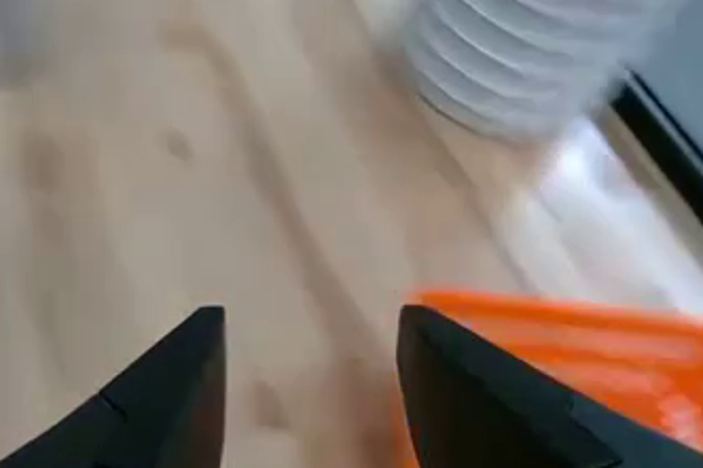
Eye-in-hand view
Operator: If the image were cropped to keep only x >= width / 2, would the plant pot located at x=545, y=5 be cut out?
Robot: No.
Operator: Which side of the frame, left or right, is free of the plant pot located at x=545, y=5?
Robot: Left.
